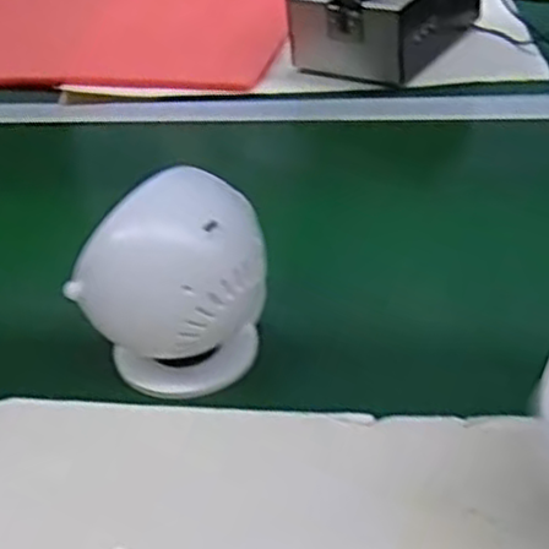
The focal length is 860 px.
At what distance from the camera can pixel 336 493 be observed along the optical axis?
1.432 ft

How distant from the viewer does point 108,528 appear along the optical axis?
0.425 meters

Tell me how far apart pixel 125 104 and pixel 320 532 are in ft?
1.808

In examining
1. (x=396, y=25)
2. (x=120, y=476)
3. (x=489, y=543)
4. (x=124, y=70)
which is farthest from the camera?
(x=124, y=70)

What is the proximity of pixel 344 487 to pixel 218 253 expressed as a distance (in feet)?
0.445

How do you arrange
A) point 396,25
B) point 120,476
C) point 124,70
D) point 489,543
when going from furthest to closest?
point 124,70 > point 396,25 > point 120,476 > point 489,543

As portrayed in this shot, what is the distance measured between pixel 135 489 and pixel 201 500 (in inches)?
1.40

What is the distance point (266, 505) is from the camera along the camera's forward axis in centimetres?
43.4

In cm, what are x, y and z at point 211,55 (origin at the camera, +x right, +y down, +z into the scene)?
(-7.8, -26.9, 104.1)

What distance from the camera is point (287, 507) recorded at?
0.433 m

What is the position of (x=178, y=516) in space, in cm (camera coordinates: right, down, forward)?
(-4.8, 12.0, 43.0)

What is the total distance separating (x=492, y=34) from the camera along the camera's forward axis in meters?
0.897

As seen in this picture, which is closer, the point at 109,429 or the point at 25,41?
the point at 109,429

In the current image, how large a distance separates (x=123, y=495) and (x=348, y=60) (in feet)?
1.718

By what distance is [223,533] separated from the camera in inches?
16.59

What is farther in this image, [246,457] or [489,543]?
[246,457]

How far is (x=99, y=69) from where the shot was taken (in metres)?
1.034

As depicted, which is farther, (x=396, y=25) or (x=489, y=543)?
(x=396, y=25)

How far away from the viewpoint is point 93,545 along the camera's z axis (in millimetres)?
418

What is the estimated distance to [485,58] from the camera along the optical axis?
862 mm

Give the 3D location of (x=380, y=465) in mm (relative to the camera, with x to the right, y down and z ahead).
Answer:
(54, 98, 446)

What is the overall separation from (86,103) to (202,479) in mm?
523

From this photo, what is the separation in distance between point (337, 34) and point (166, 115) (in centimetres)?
18.6
